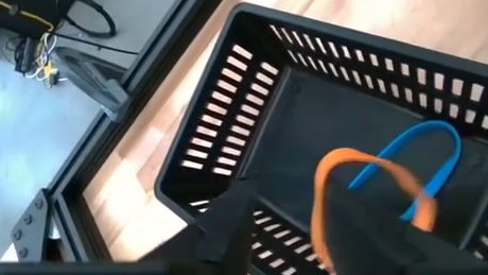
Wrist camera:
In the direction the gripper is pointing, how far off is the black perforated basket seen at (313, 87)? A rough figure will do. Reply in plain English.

11 centimetres from the fingertips.

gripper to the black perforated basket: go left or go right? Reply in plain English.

Looks like right.

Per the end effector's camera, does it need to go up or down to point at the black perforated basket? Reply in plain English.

Camera frame says up.

